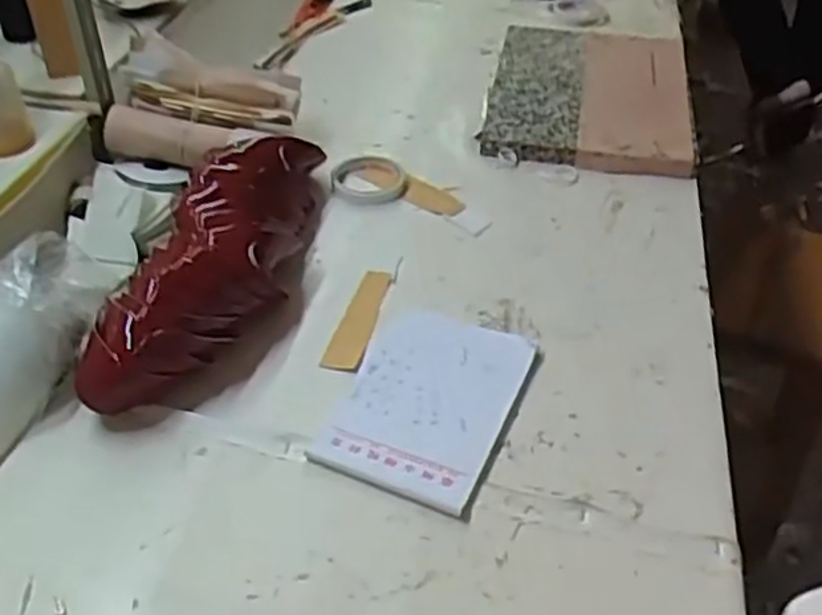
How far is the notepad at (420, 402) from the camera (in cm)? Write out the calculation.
Endpoints: (460, 321), (383, 488)
Real size ≈ 17.1 cm
Size in the image = √((460 − 383)² + (488 − 321)²) = 184 px
Focal length ≈ 850 px
Distance = focal length × real size ÷ size in the image = 850 × 17.1 ÷ 184 = 79.0 cm
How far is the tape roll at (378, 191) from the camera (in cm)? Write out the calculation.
Endpoints: (330, 179), (407, 179)
Real size ≈ 9.7 cm
Size in the image = 407 − 330 = 77 px
Distance = focal length × real size ÷ size in the image = 850 × 9.7 ÷ 77 = 107.1 cm
